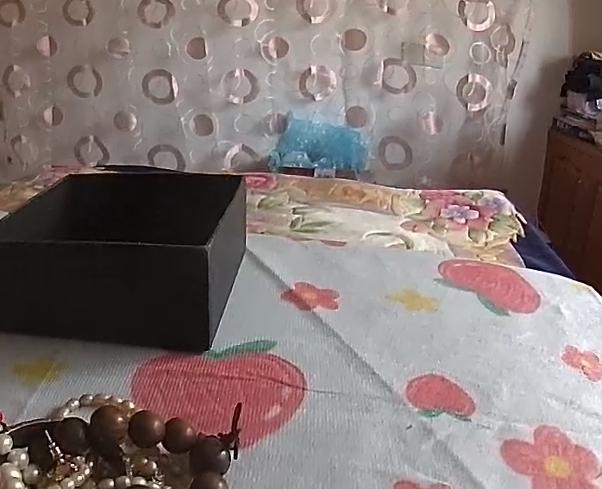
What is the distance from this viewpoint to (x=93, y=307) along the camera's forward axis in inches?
9.76

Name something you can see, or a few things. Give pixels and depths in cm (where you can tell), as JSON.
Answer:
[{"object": "brown bead bracelet", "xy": [152, 461]}, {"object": "floral cover", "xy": [367, 203], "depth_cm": 140.2}]

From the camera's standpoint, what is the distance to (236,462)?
19.0 cm

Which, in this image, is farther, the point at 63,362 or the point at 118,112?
the point at 118,112

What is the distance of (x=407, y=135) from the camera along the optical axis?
7.026 feet

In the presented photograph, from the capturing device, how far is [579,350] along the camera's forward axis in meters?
0.30

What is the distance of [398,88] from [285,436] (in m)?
2.06

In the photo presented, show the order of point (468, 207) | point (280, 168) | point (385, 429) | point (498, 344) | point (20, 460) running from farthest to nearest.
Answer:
1. point (280, 168)
2. point (468, 207)
3. point (498, 344)
4. point (385, 429)
5. point (20, 460)

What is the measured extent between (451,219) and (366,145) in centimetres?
89.3

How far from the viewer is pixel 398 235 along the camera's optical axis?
1.24 meters

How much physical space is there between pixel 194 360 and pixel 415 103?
79.85 inches

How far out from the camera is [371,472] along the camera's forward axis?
0.19 metres

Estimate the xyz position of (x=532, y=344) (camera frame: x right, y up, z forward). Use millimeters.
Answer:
(143, -50, 299)

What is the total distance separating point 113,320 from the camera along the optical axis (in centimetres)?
25.0

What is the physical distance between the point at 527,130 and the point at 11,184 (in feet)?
6.42

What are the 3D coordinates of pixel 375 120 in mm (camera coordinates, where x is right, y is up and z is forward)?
(323, 514, 2147)

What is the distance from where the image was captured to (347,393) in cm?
23.8
